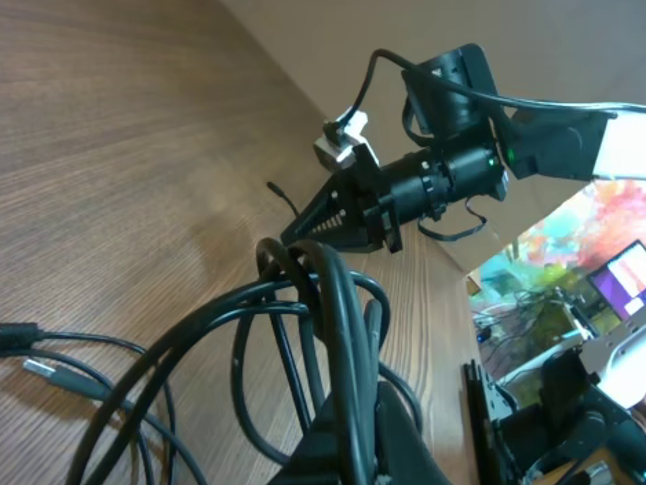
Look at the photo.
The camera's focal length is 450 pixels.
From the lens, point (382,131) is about 35.3 inches away.
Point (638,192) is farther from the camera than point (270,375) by 64.6 inches.
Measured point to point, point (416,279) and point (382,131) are 13.2 inches apart.
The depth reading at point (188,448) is 10.3 inches.
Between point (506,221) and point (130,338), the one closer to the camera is point (130,338).
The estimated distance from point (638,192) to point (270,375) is 89.9 inches.
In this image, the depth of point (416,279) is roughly 28.4 inches.
